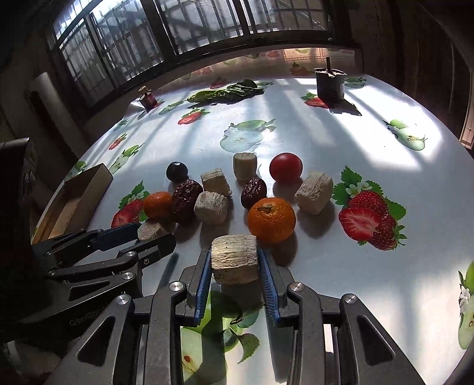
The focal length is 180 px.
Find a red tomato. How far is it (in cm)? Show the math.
Position in the image: (286, 167)
Opposite edges: (286, 152), (286, 186)
Span in pixels = 186 - 152 = 34 px
Actual span ≈ 3.1 cm
Depth = focal length * actual span / span in pixels = 180 * 3.1 / 34 = 16.4 cm
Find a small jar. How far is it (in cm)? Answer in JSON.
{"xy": [147, 99], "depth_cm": 54.9}
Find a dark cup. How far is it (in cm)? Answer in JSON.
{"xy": [329, 84], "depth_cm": 24.4}
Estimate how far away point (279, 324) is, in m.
0.06
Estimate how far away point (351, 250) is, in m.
0.11
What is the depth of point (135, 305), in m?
0.06
